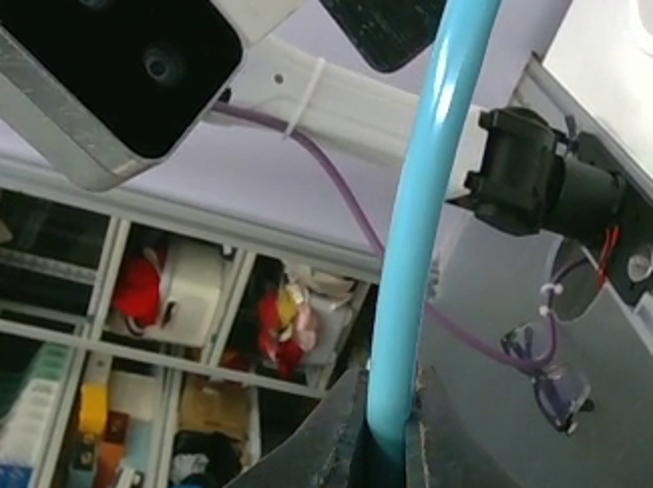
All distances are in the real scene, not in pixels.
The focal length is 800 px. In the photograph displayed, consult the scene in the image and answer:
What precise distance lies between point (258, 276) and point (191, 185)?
1585 millimetres

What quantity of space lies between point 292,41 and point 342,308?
1588 mm

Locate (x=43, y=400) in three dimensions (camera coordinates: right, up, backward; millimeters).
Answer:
(-867, -486, -2540)

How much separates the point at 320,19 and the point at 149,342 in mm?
1922

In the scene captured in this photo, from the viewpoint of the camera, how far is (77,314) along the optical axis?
2.677m

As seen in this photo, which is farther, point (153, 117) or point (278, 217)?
point (278, 217)

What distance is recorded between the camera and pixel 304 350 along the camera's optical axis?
2.447m

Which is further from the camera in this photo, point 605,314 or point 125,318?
point 125,318

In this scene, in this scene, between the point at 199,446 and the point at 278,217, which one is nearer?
the point at 278,217

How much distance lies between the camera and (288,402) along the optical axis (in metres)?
2.732

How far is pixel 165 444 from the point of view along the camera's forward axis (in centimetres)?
252.5

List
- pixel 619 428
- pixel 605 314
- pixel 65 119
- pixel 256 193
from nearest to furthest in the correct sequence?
pixel 65 119, pixel 619 428, pixel 605 314, pixel 256 193

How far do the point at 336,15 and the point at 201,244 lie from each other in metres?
2.425

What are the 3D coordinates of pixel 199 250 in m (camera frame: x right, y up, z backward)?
(-0.385, -0.021, -2.526)

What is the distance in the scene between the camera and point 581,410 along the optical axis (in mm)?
611

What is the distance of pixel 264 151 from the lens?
0.900 m

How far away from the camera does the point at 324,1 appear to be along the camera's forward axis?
0.150 meters

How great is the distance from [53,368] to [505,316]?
214.8cm

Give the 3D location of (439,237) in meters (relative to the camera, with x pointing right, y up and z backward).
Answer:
(0.141, 0.007, -0.984)

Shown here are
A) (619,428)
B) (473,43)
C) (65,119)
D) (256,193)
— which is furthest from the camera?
(256,193)

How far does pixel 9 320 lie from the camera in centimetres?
261.6

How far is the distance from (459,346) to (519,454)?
0.656ft

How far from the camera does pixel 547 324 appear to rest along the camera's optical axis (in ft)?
2.279
